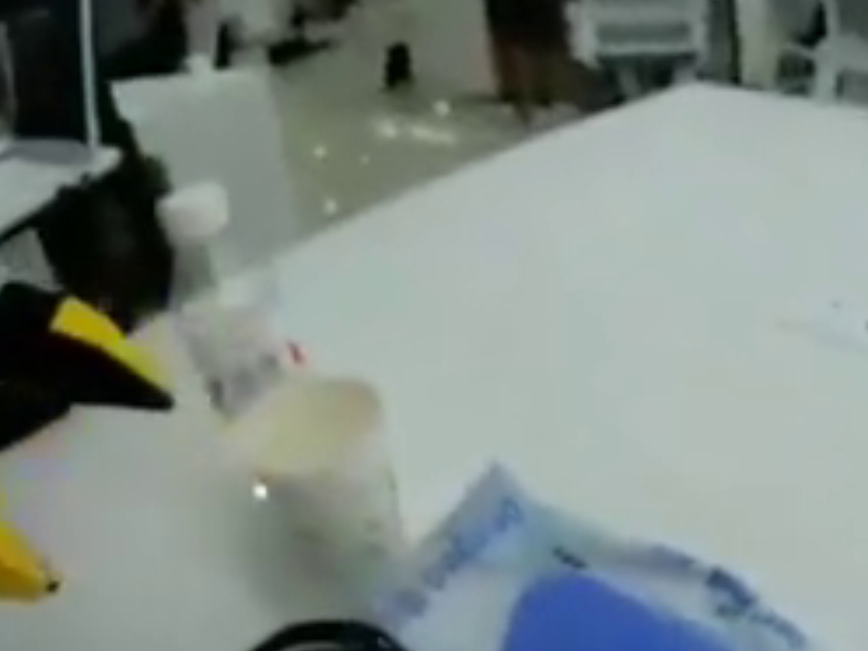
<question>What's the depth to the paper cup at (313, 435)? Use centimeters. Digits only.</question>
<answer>32.8</answer>
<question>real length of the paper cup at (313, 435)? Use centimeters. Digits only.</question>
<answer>9.5</answer>
